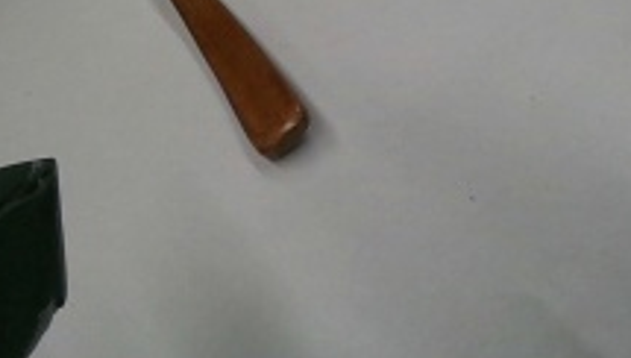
depth from camera for the spot at pixel (183, 165)

Roughly 16cm.

Please verify whether the lens is less than 6cm from the spot at pixel (500, 124). Answer yes or no.

No.

Check: the spot at pixel (476, 39) nearer than 10cm to camera? Answer yes or no.

No.

